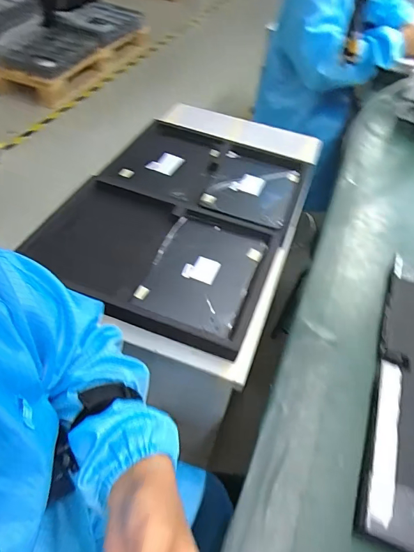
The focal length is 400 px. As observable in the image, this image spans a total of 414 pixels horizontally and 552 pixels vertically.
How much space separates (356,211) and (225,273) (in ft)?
0.853

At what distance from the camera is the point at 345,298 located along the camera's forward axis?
567 mm

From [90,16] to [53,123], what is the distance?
756 mm

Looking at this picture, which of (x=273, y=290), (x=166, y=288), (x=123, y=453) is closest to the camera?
(x=123, y=453)

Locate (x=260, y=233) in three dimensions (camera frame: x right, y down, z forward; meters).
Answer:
(0.104, -0.083, 0.779)

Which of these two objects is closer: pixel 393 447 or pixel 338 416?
pixel 393 447

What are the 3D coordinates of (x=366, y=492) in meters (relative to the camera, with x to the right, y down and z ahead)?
(0.153, 0.208, 0.382)

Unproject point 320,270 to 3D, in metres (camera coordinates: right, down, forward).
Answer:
(0.172, -0.008, 0.606)

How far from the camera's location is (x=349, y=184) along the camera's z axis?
75.0 centimetres

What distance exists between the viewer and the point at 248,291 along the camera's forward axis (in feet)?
2.309

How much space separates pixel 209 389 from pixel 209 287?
17.0cm

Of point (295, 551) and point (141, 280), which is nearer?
point (295, 551)

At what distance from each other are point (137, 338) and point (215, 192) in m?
0.376

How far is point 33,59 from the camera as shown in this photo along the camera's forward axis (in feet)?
6.354

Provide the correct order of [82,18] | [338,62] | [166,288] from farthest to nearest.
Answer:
[82,18]
[338,62]
[166,288]

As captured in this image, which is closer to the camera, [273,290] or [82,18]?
[273,290]

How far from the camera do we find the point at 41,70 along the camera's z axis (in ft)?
6.318

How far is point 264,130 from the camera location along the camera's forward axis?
1093mm

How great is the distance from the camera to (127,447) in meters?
0.341

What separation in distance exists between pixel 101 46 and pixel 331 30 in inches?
62.97

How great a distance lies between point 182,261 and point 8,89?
68.95 inches

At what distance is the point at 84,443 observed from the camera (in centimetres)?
33.8

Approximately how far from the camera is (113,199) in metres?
0.818
